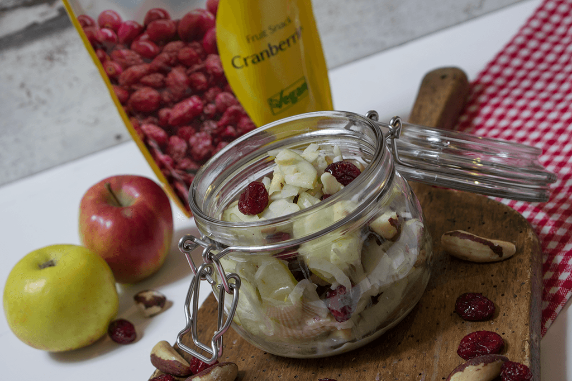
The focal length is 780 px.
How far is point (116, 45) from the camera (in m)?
0.48
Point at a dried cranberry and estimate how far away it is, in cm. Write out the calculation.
Position in the image: (480, 344)
Endpoints: (457, 349), (503, 340)
Size in the image = sqrt((503 - 457)^2 + (349 - 340)^2) = 47 px
Physical size: about 2.1 cm
Distance from the camera = focal length * physical size / size in the image = 780 * 2.1 / 47 = 34.9 cm
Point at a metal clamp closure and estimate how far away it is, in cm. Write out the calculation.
Position in the image: (194, 296)
Endpoints: (203, 238), (209, 363)
Size in the image = sqrt((209 - 203)^2 + (363 - 238)^2) = 125 px
Physical size: about 5.6 cm
Distance from the camera = focal length * physical size / size in the image = 780 * 5.6 / 125 = 34.9 cm
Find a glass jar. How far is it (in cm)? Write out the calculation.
Position in the image: (314, 243)
Endpoints: (237, 141), (380, 334)
Size in the image = sqrt((380 - 237)^2 + (334 - 141)^2) = 240 px
Physical size: about 10.8 cm
Distance from the camera = focal length * physical size / size in the image = 780 * 10.8 / 240 = 35.1 cm
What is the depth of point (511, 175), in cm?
39.6
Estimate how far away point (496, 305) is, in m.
0.37
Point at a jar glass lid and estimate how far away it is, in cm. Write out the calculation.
Position in the image: (467, 161)
Endpoints: (365, 114), (552, 181)
Size in the image = sqrt((552 - 365)^2 + (181 - 114)^2) = 199 px
Physical size: about 10.4 cm
Distance from the camera = focal length * physical size / size in the image = 780 * 10.4 / 199 = 40.8 cm
